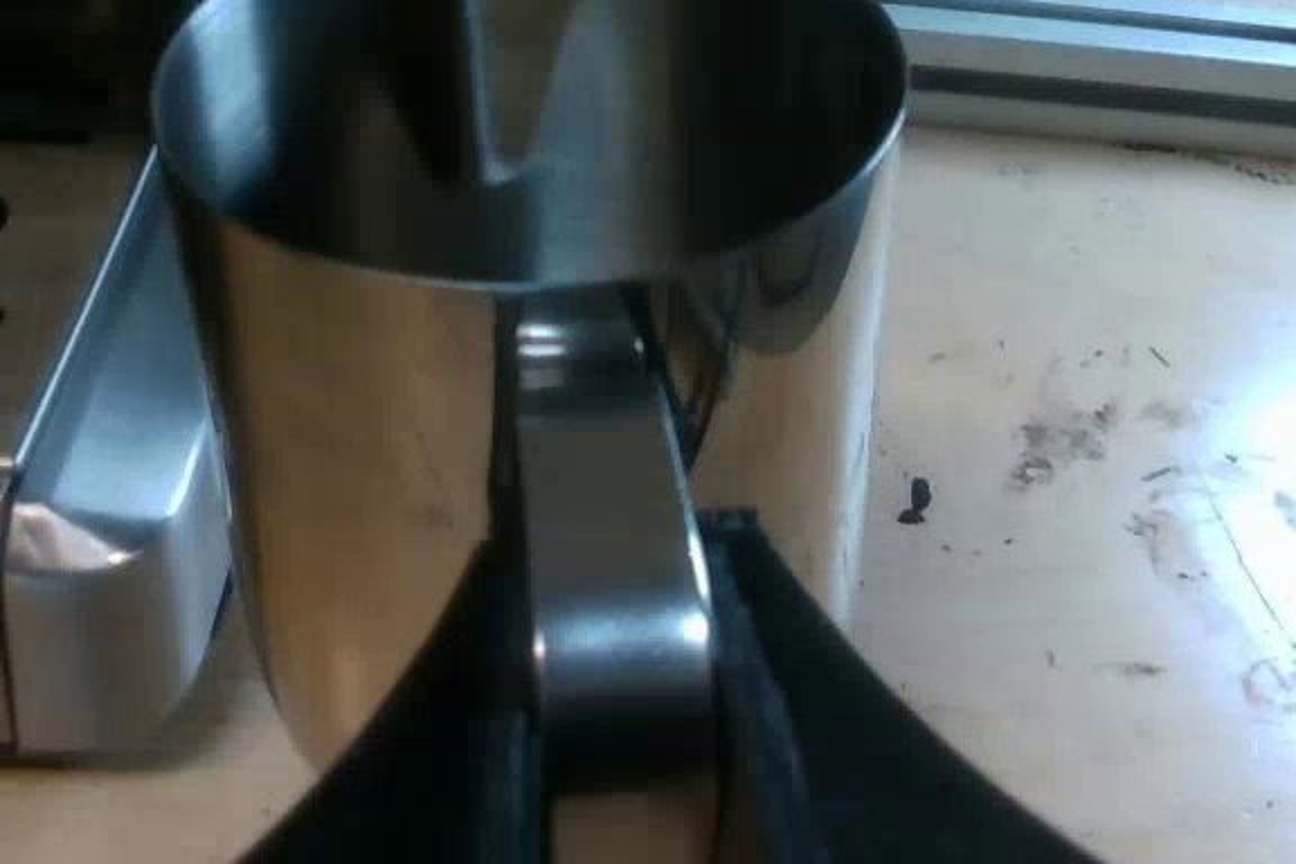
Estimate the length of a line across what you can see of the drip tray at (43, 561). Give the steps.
Physical span ~ 11.1 cm
Opposite edges: (42, 147), (42, 752)
Span in pixels = 752 - 147 = 605 px
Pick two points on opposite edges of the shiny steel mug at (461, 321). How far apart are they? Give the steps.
Physical span ~ 7.2 cm
Opposite edges: (204, 334), (878, 302)
Span in pixels = sqrt((878 - 204)**2 + (334 - 302)**2) = 675 px
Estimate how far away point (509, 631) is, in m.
0.090
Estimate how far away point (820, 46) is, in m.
0.170
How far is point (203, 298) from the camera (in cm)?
14.2
